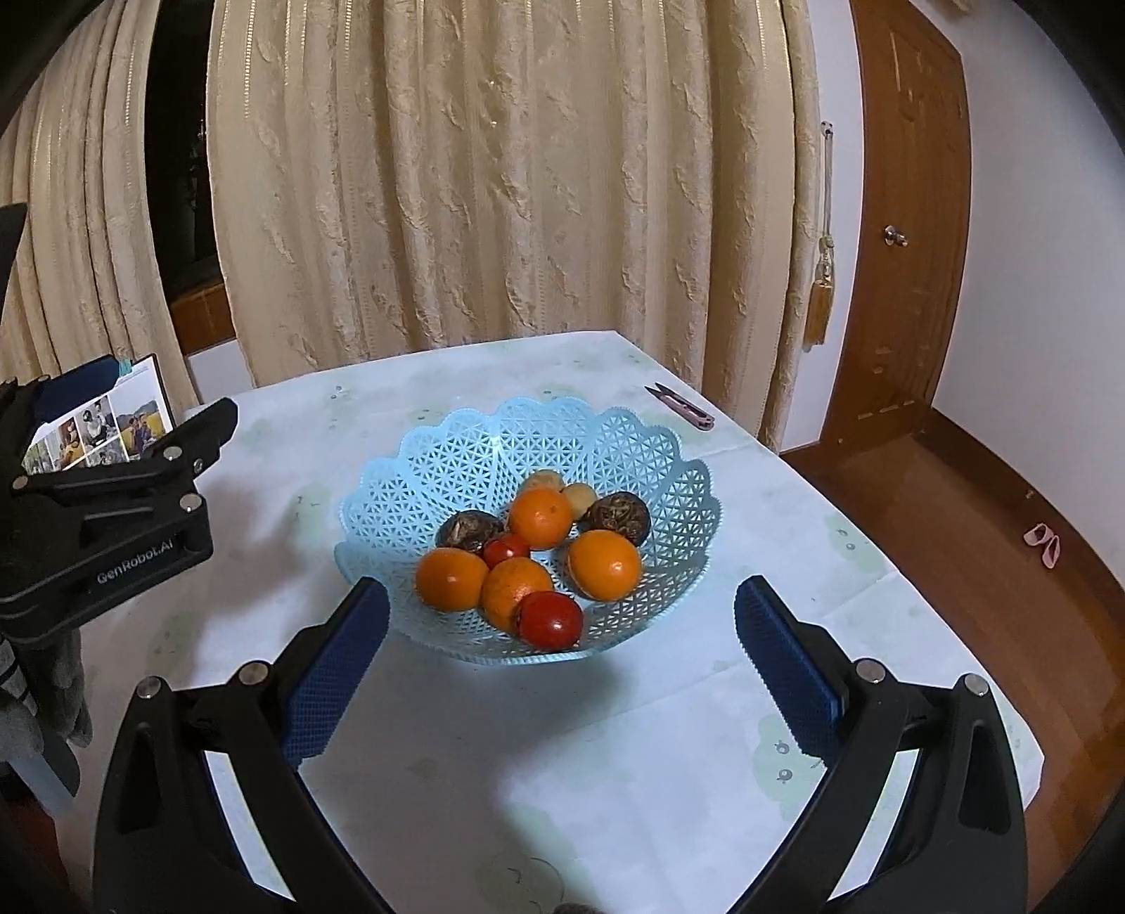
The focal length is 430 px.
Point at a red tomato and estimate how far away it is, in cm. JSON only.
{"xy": [548, 614], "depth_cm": 18.4}
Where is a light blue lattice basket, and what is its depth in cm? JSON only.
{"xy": [470, 461], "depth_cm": 31.4}
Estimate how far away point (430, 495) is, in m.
0.291
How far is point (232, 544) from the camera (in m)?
0.278
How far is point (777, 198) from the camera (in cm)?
68.8
